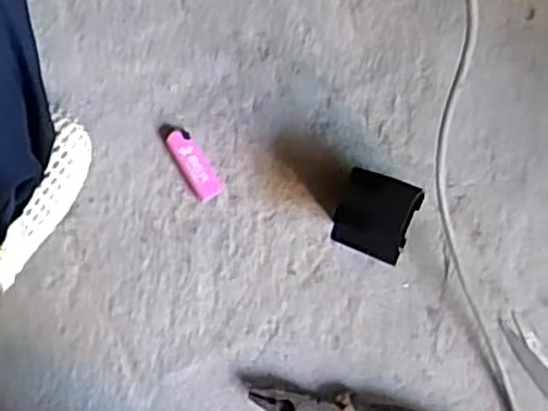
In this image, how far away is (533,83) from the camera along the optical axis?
630mm

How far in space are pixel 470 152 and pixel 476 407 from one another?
0.211 metres

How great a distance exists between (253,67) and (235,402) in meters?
0.283

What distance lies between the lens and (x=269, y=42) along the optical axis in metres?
0.648

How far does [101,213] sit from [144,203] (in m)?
0.036

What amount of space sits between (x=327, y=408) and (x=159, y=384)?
0.466ft

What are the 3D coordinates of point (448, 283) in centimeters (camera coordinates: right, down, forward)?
(14.5, 6.5, 63.2)

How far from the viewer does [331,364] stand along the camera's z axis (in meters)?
0.637

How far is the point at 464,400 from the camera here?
629 millimetres

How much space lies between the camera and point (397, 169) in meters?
0.642

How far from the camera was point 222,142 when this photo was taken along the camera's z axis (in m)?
0.645

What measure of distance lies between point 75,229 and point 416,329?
11.74 inches

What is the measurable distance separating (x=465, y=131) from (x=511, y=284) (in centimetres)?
13.3

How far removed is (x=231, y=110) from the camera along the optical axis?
2.125 ft

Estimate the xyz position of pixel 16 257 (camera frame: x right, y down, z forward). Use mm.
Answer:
(-202, 41, 603)

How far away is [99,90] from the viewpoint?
2.133ft

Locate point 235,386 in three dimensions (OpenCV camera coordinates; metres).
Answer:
(-0.032, 0.152, 0.640)

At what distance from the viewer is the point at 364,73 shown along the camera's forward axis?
2.119 feet
